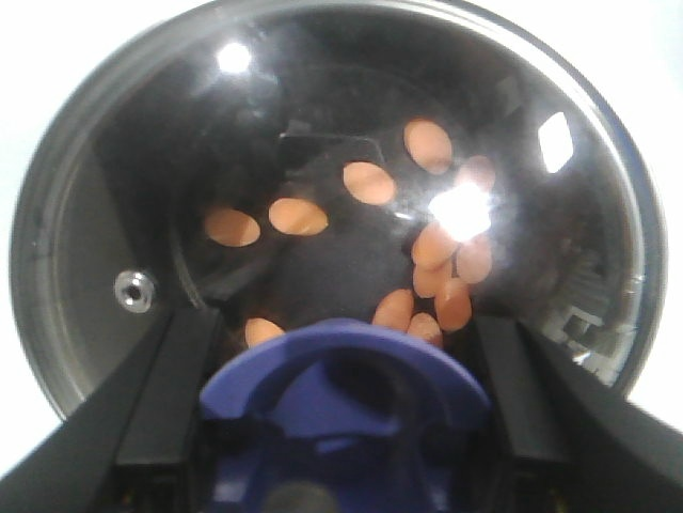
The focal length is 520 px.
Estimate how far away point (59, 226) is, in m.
0.161
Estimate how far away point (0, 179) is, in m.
0.241
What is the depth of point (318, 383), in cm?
9.5
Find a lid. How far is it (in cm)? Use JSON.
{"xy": [283, 165], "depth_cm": 22.2}
